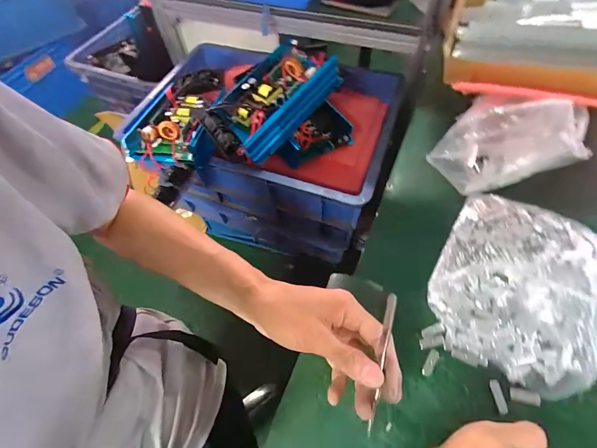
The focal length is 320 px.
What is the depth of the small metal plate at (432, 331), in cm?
33.3
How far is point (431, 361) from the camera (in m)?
0.320
